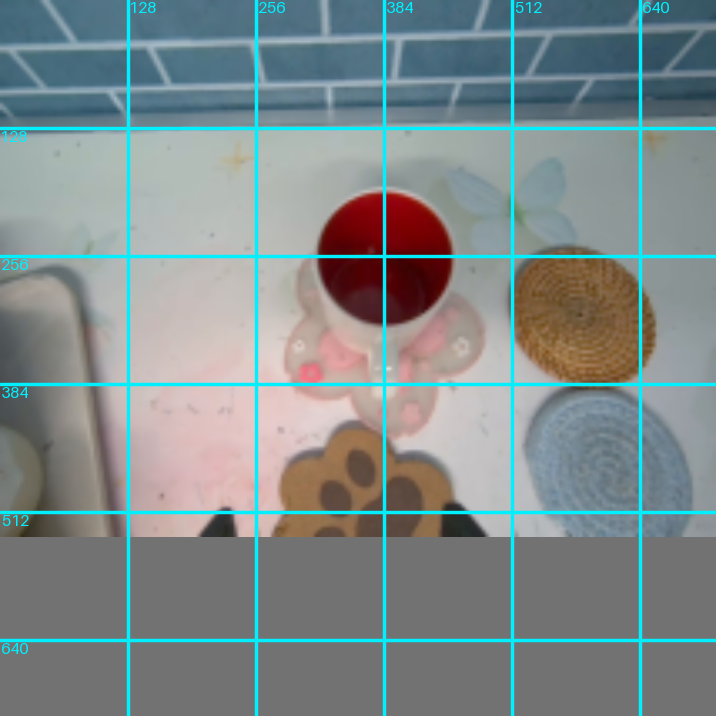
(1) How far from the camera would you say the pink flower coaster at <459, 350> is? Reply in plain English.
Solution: Looks like 277 mm.
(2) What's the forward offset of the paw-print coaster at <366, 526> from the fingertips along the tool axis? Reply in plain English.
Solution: It's 97 mm.
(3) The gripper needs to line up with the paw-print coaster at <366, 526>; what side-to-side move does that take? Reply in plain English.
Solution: About 24 mm to the right, I think.
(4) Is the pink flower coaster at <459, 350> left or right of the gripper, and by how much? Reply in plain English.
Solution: Roughly 101 mm to the right for the pink flower coaster at <459, 350>.
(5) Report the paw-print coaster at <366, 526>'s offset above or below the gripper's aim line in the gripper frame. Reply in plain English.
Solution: That's 141 mm down, gripper frame.
